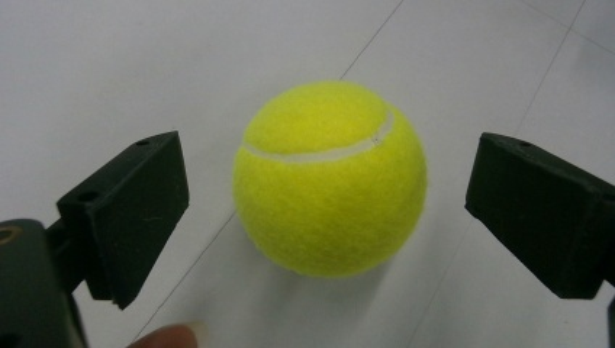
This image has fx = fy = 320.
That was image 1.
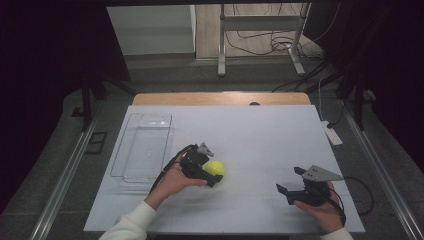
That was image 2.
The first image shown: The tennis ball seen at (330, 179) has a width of two inches.
